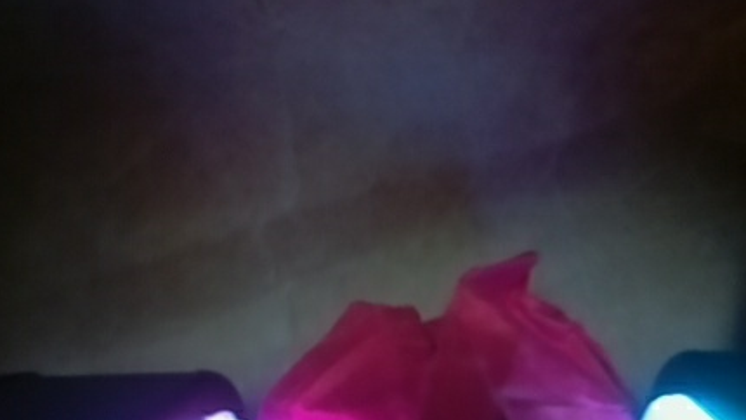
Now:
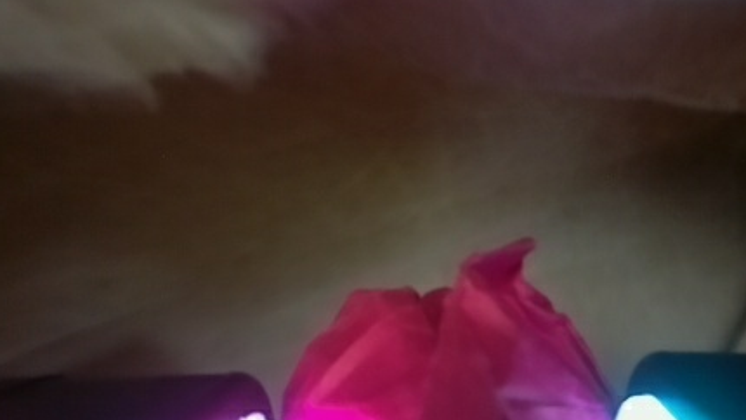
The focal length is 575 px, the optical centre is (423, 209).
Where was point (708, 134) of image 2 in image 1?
[677, 112]
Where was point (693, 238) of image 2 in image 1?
[662, 257]
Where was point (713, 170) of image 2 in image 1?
[685, 163]
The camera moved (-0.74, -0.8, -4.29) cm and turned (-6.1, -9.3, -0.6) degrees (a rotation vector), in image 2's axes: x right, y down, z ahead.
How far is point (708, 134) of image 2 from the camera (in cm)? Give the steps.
In image 1: (677, 112)
Lens distortion: small
With the camera's turn undone = (677, 112) rotated by (6.1, 9.3, 0.6) degrees = (808, 39)
Shift in x = 808 − 708 = 100 px
Pixels from centre = 808 − 423 = 385 px
Depth = (focal length × move right − pixels from centre × move ahead) ÷ shift = (575 × (-0.74) − 385 × (-4.29)) ÷ 100 = (-425.5 − (-1651.65)) ÷ 100 = 1226.15 ÷ 100 = 12.3 cm
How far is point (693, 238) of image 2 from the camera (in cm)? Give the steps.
In image 1: (662, 257)
Lens distortion: small
With the camera's turn undone = (662, 257) rotated by (6.1, 9.3, 0.6) degrees = (779, 200)
Shift in x = 779 − 693 = 86 px
Pixels from centre = 779 − 423 = 356 px
Depth = (focal length × move right − pixels from centre × move ahead) ÷ shift = (575 × (-0.74) − 356 × (-4.29)) ÷ 86 = (-425.5 − (-1527.24)) ÷ 86 = 1101.74 ÷ 86 = 12.8 cm
